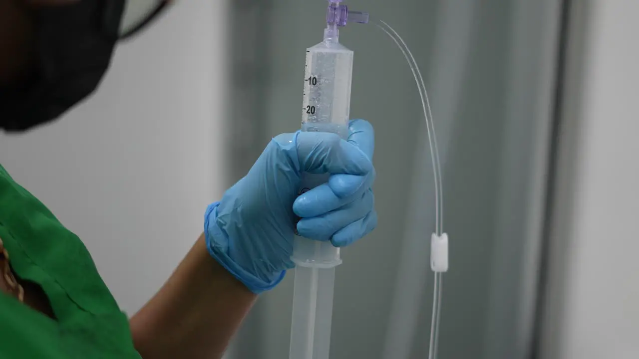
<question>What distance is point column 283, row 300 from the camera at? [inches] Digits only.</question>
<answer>23.0</answer>
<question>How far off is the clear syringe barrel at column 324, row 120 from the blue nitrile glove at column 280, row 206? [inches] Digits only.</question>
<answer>2.4</answer>
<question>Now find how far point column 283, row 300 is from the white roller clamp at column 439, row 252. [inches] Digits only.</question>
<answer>6.9</answer>
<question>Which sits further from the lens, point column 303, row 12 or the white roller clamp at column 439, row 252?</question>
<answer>point column 303, row 12</answer>
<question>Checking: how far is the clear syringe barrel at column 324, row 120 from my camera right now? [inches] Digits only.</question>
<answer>16.0</answer>
